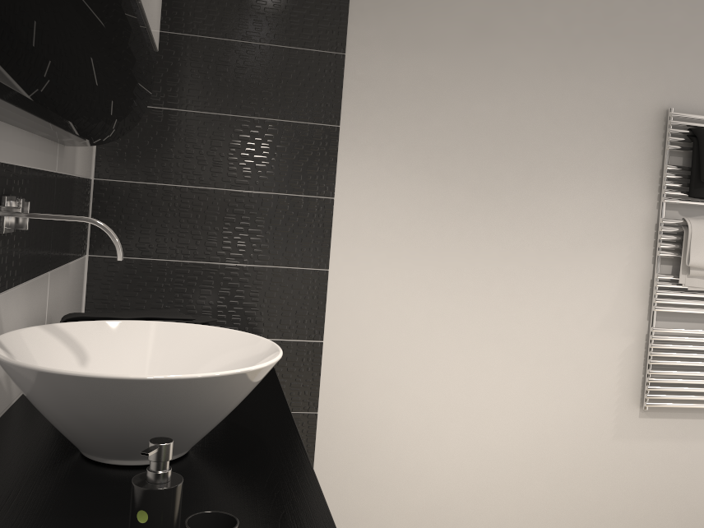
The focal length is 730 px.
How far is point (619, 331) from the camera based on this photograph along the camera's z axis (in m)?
3.11

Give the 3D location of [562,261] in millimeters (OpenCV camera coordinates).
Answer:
(875, -13, 3032)

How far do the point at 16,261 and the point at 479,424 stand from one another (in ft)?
6.49

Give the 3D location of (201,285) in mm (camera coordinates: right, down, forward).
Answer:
(-564, 81, 2754)

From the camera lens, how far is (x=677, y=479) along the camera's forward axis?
3223mm

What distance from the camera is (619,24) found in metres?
3.00

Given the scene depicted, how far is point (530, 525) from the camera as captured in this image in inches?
122

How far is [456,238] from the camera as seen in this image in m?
2.93

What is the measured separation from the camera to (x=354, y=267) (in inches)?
113

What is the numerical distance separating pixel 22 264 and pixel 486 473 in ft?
6.75

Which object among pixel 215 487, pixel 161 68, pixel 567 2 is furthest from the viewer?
pixel 567 2

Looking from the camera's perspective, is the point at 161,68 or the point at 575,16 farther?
the point at 575,16

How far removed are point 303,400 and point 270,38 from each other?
4.58ft

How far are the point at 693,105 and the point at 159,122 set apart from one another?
7.30 feet

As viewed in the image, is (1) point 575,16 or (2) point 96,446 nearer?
(2) point 96,446

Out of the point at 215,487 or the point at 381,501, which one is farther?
the point at 381,501

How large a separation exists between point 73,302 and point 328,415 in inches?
41.5

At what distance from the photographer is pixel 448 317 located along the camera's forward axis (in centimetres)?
296

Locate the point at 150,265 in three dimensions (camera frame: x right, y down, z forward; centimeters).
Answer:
(-75, 0, 271)

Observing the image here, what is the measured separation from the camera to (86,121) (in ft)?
5.25

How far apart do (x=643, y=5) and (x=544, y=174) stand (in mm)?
844

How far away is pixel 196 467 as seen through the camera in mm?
1423

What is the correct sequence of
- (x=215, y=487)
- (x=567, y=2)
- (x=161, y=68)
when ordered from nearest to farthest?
(x=215, y=487), (x=161, y=68), (x=567, y=2)
